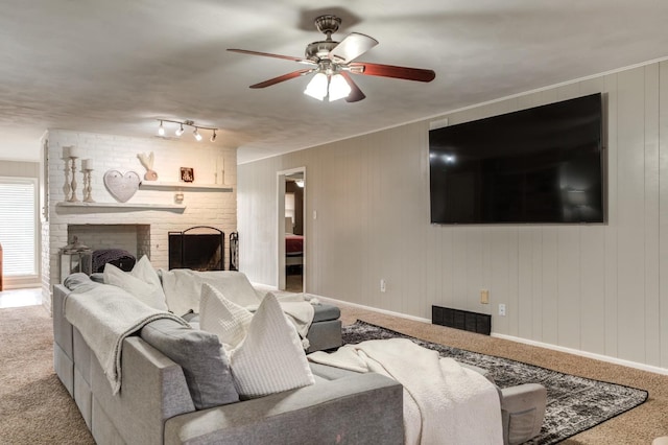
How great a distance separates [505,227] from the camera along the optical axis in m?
4.62

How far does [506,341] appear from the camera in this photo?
14.9 ft

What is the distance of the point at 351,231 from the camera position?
255 inches

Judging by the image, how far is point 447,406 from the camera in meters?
1.90

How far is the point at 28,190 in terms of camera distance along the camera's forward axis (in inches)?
338

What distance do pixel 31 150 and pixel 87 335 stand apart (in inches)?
263

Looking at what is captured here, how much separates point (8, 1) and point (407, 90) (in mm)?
2951

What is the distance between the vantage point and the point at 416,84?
411cm

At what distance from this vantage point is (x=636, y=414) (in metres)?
2.81

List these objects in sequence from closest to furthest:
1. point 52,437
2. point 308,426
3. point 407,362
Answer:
point 308,426, point 407,362, point 52,437

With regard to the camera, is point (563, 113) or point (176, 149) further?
point (176, 149)

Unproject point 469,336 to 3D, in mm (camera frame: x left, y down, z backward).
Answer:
(-1320, 1116, -4684)

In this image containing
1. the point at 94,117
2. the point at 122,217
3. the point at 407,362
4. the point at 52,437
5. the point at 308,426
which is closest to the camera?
the point at 308,426

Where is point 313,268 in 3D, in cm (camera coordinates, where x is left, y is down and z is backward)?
(31, 70, -725)

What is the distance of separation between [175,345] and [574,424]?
225 cm

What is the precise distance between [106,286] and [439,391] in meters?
2.06

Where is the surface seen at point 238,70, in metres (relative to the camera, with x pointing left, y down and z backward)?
(0.74, -1.17, -3.71)

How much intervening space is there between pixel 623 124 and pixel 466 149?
1442mm

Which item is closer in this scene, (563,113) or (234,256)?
(563,113)

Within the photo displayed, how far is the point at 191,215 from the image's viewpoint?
6965 millimetres

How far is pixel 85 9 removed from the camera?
104 inches

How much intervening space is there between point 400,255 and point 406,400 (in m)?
3.96

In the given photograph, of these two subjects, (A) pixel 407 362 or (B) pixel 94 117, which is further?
(B) pixel 94 117
